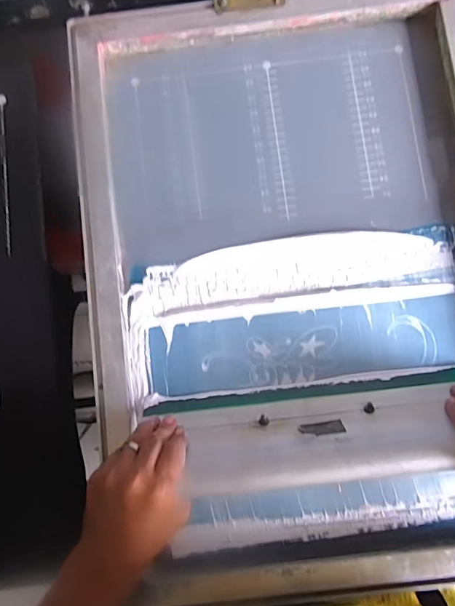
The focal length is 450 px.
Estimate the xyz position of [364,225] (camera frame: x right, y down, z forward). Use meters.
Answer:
(0.156, -0.086, 0.521)

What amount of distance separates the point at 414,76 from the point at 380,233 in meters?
0.197

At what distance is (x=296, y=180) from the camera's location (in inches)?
20.81

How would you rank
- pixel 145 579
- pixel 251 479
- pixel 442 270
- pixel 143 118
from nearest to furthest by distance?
pixel 251 479
pixel 145 579
pixel 442 270
pixel 143 118

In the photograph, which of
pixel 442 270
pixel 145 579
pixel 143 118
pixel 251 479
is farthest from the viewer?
pixel 143 118

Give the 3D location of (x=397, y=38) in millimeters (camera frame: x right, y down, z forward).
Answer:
(202, -312, 559)

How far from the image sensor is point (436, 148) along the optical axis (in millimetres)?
539

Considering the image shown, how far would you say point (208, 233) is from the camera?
0.521 metres

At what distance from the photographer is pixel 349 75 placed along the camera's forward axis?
1.810ft

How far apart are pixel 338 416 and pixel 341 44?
0.438 metres

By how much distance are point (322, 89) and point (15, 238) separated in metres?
0.402

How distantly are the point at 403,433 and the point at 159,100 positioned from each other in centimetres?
46.0

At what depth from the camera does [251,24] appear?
54.6 cm

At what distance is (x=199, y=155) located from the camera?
0.540m

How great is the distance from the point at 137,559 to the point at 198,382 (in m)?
0.186

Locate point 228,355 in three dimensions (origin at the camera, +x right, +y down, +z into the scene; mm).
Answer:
(1, 60, 495)

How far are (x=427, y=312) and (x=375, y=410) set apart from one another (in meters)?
0.140

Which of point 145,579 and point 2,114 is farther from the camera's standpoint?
point 2,114

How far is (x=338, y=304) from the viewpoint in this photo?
497mm

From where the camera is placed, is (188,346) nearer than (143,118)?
Yes

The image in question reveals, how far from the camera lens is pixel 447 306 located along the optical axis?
499mm

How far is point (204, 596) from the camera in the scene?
41.9cm

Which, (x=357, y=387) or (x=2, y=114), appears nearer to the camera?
(x=357, y=387)
